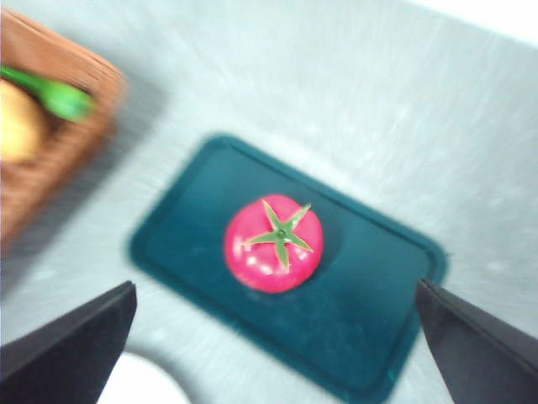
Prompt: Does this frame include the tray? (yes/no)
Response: yes

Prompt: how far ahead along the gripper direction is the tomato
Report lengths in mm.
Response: 156 mm

